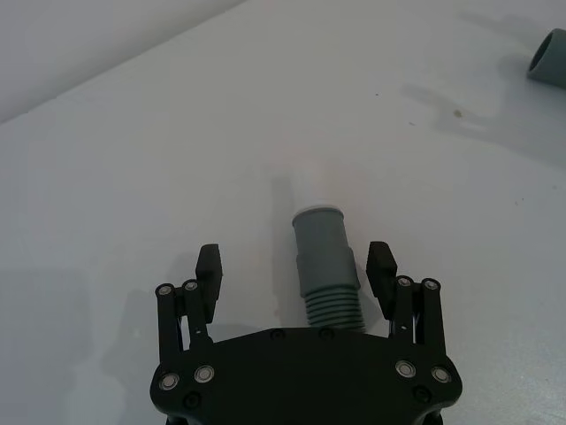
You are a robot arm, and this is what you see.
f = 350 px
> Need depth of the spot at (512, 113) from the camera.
22.9 centimetres
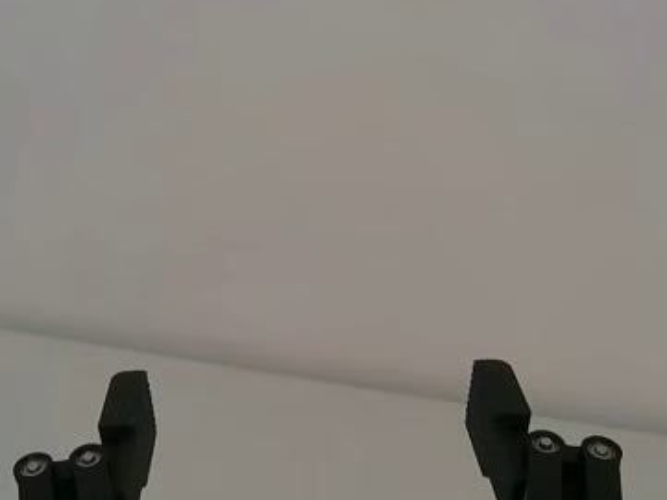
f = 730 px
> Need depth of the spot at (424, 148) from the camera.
34.4 centimetres
